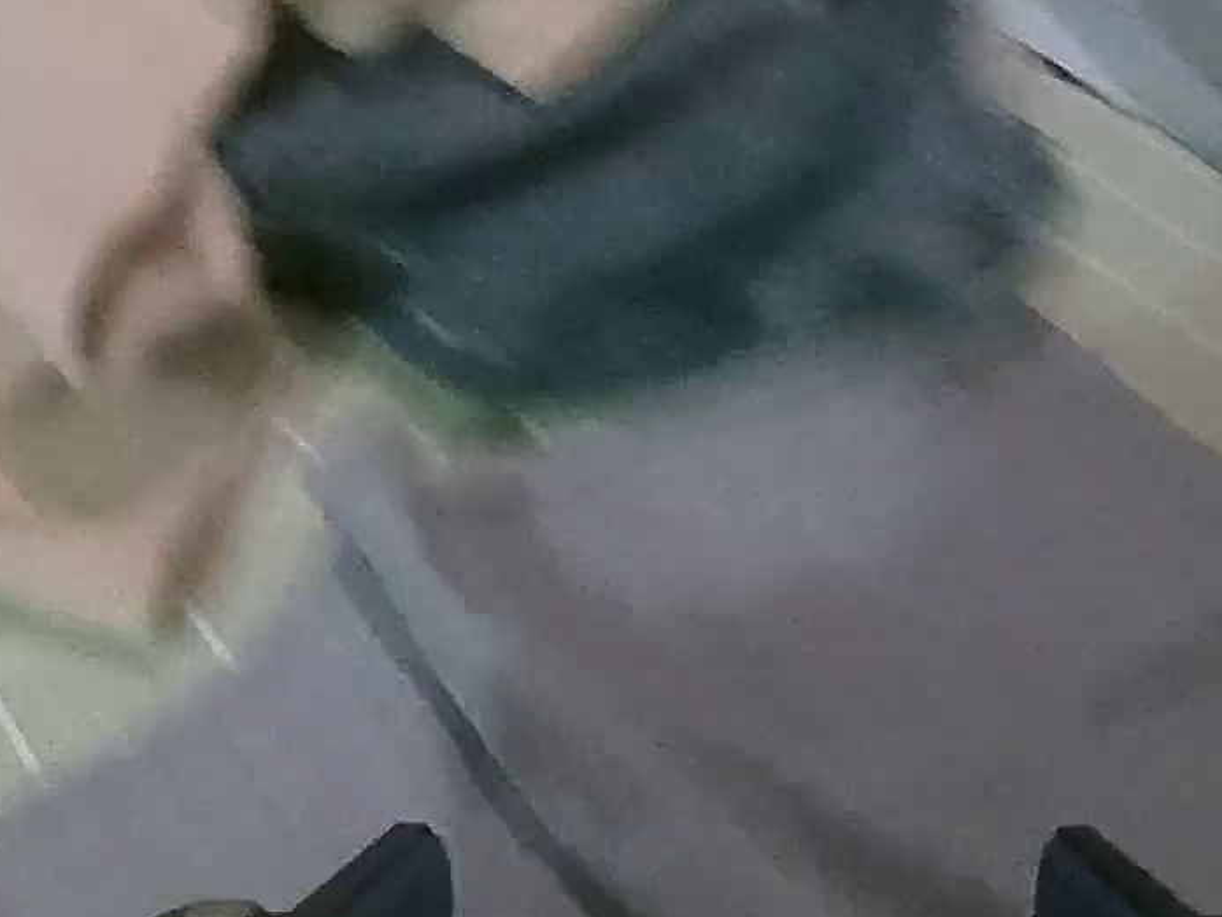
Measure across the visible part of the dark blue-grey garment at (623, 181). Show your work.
Actual span ≈ 16.6 cm
Edge pixels: (326, 300), (963, 46)
Span in the image = √((963 - 326)² + (300 - 46)²) = 686 px
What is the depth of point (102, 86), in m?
0.239
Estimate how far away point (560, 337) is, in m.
0.281
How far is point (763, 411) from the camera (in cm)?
30.7
